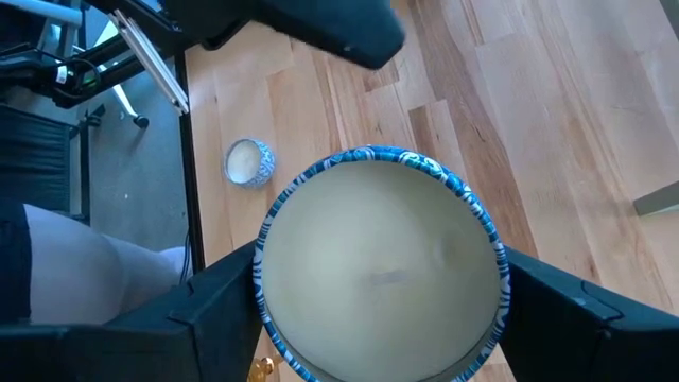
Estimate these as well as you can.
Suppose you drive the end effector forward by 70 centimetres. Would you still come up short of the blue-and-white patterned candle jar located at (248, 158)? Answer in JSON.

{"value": false}

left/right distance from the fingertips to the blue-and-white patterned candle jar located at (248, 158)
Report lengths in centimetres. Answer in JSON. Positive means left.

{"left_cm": 13.6}

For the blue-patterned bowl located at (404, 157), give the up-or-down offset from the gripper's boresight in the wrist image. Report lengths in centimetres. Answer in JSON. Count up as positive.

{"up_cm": 3.5}

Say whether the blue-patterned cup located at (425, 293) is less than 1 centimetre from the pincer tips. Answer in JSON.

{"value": false}

